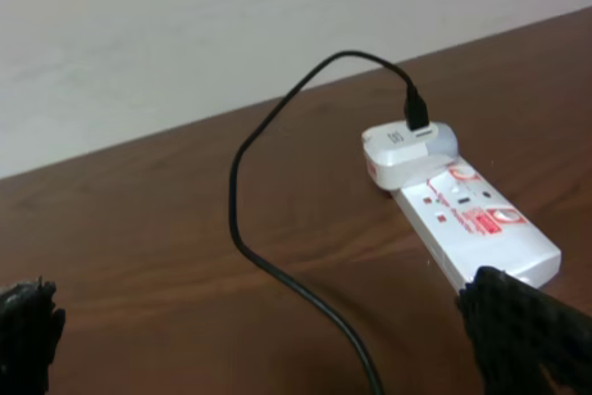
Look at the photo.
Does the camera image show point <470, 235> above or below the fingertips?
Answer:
Above.
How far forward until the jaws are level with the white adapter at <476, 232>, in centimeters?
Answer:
About 15.4cm.
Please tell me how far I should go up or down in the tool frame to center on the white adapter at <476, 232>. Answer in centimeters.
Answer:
8.1cm down.
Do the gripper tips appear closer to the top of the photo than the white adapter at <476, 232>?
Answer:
No.
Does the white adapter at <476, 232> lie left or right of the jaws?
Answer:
Right.
